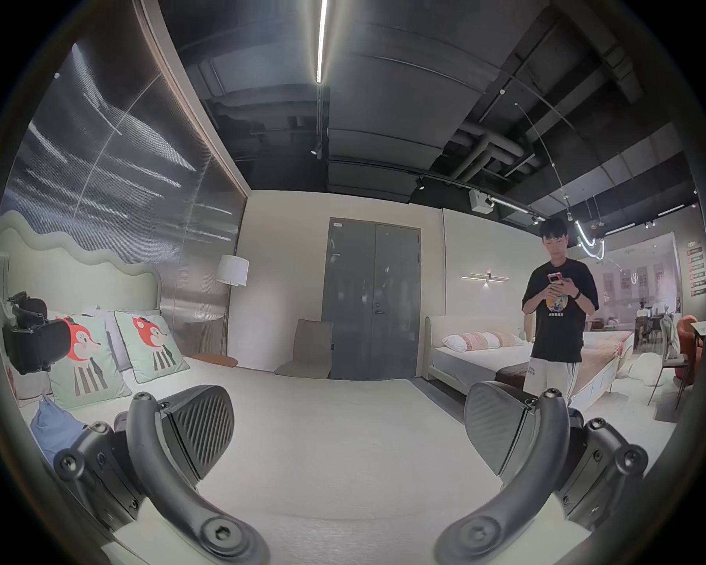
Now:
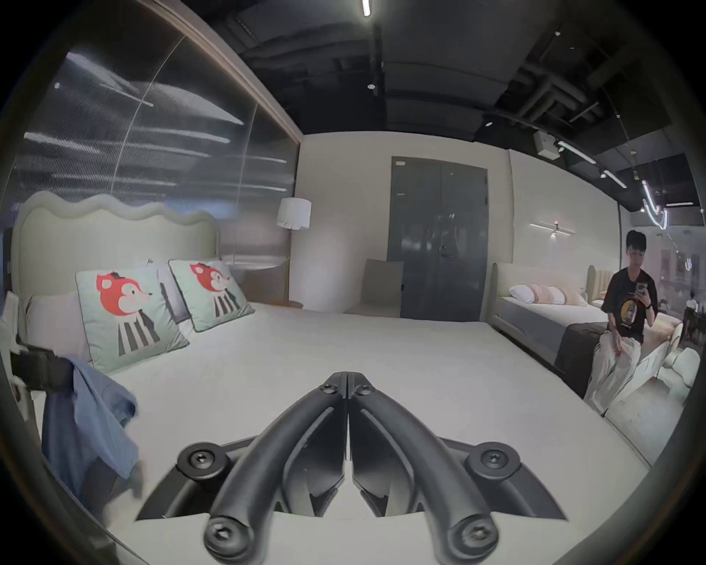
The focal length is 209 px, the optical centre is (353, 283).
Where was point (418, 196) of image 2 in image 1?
[353, 256]
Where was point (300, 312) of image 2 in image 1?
[232, 371]
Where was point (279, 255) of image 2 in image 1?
[219, 304]
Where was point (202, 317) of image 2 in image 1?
[143, 370]
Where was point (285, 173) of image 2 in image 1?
[231, 223]
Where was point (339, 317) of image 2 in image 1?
[266, 378]
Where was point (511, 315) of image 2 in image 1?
[445, 364]
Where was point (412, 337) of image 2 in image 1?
[330, 398]
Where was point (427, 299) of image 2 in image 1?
[362, 355]
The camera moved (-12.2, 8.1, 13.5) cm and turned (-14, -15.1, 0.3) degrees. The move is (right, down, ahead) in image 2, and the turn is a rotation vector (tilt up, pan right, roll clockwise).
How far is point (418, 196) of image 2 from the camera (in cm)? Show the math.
In image 1: (353, 256)
Lens distortion: too large to triangulate
Depth ~ 257.7 cm
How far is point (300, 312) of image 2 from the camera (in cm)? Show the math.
In image 1: (232, 371)
Lens distortion: too large to triangulate
Depth ~ 124.0 cm
